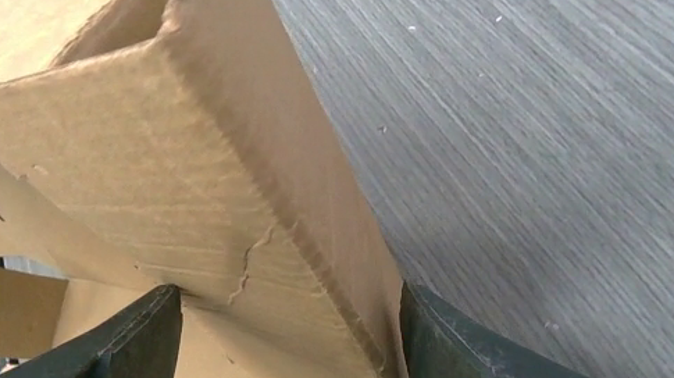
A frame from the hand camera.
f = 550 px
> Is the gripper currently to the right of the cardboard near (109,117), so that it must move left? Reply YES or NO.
YES
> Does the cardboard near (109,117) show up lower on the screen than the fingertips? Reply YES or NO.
NO
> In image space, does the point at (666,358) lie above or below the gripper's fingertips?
below
